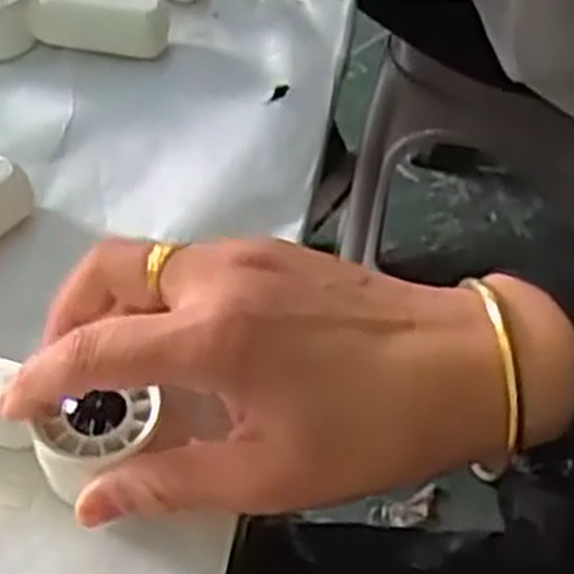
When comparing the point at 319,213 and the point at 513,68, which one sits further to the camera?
the point at 319,213

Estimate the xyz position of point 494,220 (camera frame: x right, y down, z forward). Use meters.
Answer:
(0.275, -0.089, 1.384)

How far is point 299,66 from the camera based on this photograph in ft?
1.614

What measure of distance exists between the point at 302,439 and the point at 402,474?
0.033 m

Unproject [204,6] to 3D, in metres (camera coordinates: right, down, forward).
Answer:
(-0.042, -0.144, 0.522)

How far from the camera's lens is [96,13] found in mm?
484

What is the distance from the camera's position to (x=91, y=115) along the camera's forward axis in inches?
18.81

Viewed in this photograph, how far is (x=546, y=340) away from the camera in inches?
12.57

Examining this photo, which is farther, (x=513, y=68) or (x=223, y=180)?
(x=513, y=68)

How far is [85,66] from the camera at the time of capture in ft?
1.622

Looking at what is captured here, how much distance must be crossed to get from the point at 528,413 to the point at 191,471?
10.6 centimetres

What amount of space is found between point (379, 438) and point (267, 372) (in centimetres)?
4.0

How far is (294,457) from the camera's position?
1.024 ft

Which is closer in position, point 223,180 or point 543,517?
point 543,517

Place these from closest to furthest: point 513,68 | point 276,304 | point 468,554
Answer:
1. point 276,304
2. point 468,554
3. point 513,68

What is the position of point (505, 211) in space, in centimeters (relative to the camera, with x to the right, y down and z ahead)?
(29.2, -10.1, 139.1)

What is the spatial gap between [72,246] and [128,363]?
13.7cm

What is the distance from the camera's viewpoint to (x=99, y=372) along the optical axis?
0.319 meters

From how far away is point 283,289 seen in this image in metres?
0.314

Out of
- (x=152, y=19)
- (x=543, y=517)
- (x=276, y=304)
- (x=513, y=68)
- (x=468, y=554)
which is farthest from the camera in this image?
(x=513, y=68)

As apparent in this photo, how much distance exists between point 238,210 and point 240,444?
0.496ft

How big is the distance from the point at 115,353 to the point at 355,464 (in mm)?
80

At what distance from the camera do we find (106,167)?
0.463m
